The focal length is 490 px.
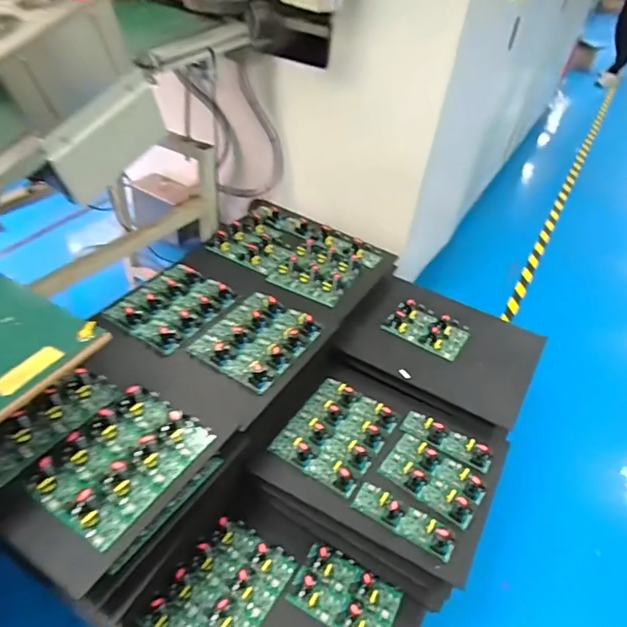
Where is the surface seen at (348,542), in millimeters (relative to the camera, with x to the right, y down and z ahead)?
(80, 518, 1080)

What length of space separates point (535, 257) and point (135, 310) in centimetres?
216.2

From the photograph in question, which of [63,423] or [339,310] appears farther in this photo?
[339,310]

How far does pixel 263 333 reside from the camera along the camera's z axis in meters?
1.195

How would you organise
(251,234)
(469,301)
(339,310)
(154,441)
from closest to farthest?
1. (154,441)
2. (339,310)
3. (251,234)
4. (469,301)

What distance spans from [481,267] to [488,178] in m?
0.518

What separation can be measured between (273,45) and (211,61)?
333 mm

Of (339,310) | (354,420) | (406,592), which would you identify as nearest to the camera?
(406,592)

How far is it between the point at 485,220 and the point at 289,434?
6.329 feet

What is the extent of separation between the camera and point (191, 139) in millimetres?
1465

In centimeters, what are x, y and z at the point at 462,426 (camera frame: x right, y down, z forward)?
(37.8, 28.7, 123.4)

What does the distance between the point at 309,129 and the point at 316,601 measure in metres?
1.446

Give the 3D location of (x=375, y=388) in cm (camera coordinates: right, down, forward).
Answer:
(17.3, 21.0, 135.6)

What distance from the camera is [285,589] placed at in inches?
40.83

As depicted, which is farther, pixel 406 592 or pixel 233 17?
pixel 233 17

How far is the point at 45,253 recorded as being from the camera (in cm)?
197.7

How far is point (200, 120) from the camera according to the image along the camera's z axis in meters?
1.494

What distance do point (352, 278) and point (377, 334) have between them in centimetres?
17.5

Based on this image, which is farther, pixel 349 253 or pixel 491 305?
pixel 491 305

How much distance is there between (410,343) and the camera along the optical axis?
1.375 m

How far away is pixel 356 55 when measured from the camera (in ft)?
5.119

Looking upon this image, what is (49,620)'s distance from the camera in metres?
1.295

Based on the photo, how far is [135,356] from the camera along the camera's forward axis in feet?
3.614
